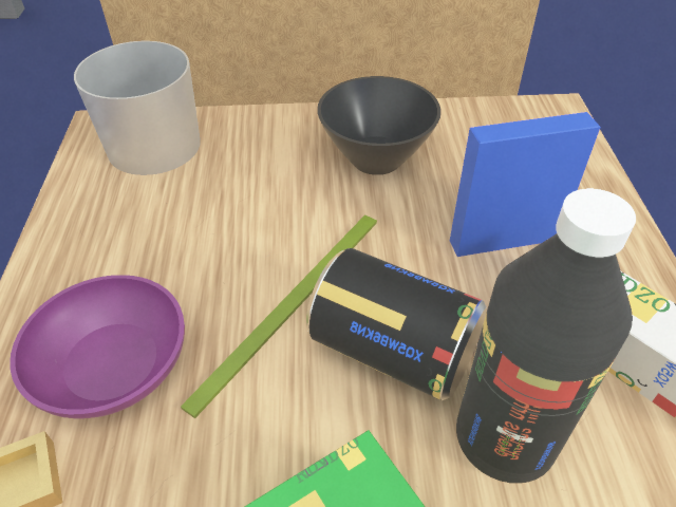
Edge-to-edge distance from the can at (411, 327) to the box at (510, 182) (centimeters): 7.7 centimeters
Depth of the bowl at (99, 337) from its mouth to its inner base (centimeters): 2.9 centimeters
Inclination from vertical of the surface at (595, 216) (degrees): 90 degrees
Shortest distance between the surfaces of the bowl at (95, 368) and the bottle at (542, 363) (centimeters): 19.7 centimeters
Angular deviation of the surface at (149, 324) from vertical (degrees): 57 degrees
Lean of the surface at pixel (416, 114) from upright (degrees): 28 degrees
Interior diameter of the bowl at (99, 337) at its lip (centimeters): 11.3 centimeters
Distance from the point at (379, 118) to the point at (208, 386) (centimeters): 33.4 centimeters
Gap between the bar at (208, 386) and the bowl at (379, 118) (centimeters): 5.1 centimeters
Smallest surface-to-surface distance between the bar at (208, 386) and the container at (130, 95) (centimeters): 19.6 centimeters
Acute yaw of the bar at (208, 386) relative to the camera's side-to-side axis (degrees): 55 degrees
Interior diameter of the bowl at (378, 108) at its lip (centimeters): 11.1 centimeters
